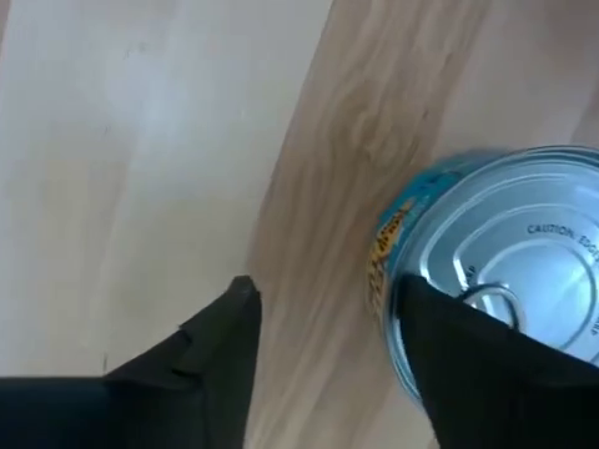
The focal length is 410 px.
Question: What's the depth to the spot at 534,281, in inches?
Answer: 4 inches

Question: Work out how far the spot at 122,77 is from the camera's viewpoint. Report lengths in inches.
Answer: 5 inches

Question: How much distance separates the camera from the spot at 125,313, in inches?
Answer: 5 inches

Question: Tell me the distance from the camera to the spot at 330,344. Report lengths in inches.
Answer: 6 inches

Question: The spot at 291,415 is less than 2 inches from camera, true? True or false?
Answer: False

